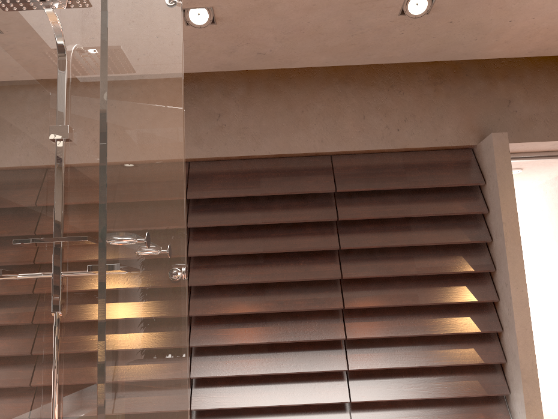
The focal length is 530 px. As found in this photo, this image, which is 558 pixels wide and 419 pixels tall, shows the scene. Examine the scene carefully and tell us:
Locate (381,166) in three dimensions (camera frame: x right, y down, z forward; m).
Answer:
(0.70, -0.29, 3.61)

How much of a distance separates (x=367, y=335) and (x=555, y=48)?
216 cm

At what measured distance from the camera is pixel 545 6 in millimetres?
2881

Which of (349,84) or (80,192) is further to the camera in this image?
(349,84)

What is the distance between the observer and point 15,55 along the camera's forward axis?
6.65 ft

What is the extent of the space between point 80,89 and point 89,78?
53mm

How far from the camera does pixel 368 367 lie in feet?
10.8

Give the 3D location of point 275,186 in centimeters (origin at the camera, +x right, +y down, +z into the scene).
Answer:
(-3, -15, 352)

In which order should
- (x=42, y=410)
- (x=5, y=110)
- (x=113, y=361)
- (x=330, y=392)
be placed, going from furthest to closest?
1. (x=330, y=392)
2. (x=5, y=110)
3. (x=42, y=410)
4. (x=113, y=361)

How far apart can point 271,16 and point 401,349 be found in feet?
7.02

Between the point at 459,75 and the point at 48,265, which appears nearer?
the point at 48,265

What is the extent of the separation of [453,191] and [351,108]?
89 cm

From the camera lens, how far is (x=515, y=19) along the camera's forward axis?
118 inches

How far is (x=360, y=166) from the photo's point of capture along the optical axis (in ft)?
11.9

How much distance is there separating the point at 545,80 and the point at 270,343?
2609mm

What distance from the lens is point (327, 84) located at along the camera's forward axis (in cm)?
370

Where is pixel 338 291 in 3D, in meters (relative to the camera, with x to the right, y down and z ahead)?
(0.38, 0.53, 3.42)

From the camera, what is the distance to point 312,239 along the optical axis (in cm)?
346

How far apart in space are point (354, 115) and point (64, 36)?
213 centimetres

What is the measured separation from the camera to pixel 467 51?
3357 mm

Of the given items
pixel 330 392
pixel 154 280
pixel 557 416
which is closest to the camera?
pixel 154 280

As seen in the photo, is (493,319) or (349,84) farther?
(349,84)

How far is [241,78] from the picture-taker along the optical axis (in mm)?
3713
